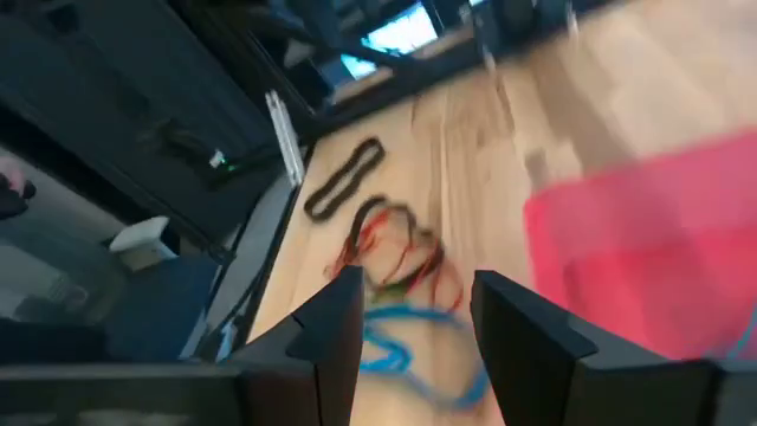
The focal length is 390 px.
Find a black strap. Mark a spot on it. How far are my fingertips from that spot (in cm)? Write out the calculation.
Where the fingertips would meet: at (421, 279), depth ≈ 10.9 cm
Black strap: at (369, 148), depth ≈ 54.7 cm
Ahead = object depth - fingertip depth = 54.7 - 10.9 = 43.8 cm
Right of the fingertips ≈ -3.2 cm
Down from the fingertips ≈ -11.2 cm
Total distance = √(ahead² + right² + down²) = √(43.8² + (-3.2)² + (-11.2)²) = 45.3 cm
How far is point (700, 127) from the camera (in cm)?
29.9
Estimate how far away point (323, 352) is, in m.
0.062
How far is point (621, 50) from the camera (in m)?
0.410
